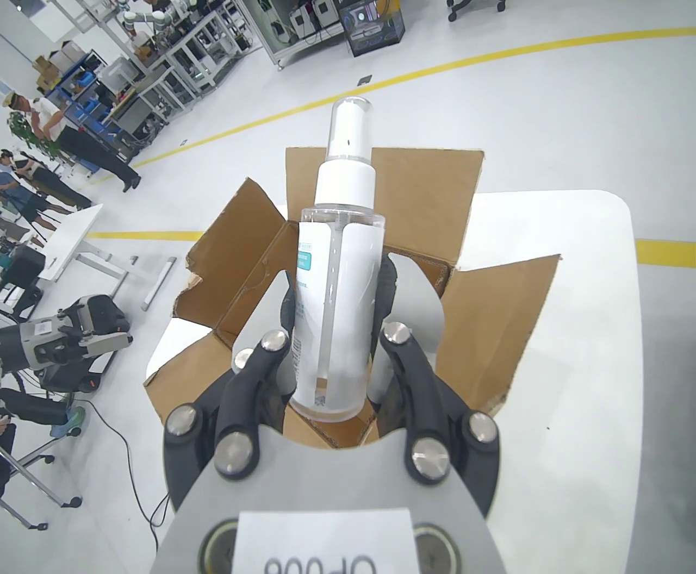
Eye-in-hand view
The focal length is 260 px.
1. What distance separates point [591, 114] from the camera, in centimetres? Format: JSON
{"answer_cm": 108.9}
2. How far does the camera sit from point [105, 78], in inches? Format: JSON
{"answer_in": 141.4}
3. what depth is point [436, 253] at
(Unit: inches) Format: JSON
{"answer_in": 11.7}
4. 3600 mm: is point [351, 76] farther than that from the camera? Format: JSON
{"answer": false}
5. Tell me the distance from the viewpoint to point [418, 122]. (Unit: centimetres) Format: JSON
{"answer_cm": 158.2}
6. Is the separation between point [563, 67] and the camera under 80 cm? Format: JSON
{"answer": false}
